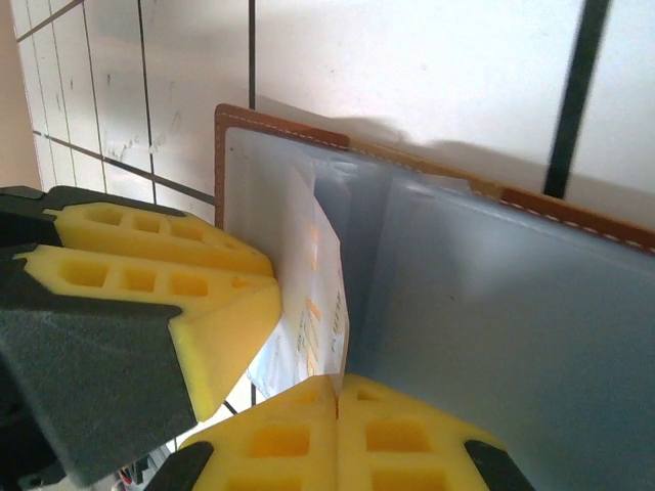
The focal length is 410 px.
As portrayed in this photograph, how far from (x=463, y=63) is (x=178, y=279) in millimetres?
83

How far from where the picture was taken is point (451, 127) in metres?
0.084

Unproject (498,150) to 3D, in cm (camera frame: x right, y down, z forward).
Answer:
(3.3, -1.9, 7.7)

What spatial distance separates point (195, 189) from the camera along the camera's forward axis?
0.594 feet

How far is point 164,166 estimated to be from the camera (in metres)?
0.203

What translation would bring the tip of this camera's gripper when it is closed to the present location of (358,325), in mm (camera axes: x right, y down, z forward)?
(6, -15, 11)

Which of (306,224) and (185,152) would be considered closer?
(306,224)

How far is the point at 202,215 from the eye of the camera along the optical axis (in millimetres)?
180

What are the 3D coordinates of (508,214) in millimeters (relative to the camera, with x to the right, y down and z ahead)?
(32, -6, 72)

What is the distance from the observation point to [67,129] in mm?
356

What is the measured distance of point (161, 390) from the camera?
9.5 cm

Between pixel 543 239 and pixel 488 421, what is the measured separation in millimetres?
39

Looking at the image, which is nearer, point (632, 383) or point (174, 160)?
point (632, 383)

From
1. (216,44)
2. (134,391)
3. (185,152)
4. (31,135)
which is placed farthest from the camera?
(31,135)

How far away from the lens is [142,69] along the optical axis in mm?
203

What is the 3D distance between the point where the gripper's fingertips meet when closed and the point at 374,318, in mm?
21

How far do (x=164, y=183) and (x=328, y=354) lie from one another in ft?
0.505

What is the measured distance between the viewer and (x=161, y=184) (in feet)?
0.690

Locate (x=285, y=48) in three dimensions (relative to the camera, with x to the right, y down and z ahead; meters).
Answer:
(-0.012, -0.060, 0.119)

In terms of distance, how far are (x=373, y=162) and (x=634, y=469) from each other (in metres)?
0.074

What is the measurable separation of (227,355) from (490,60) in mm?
90

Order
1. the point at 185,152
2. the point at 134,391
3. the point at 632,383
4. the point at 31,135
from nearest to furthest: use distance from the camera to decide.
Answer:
the point at 632,383 < the point at 134,391 < the point at 185,152 < the point at 31,135

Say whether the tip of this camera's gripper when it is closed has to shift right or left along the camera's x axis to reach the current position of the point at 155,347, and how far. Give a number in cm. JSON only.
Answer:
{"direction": "left", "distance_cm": 4.0}

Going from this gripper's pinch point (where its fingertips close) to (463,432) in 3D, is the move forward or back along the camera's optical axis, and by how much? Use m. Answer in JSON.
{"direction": "back", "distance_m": 0.028}

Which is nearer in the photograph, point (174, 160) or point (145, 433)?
point (145, 433)

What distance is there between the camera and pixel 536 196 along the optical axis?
73 millimetres

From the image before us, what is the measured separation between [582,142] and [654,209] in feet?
0.049
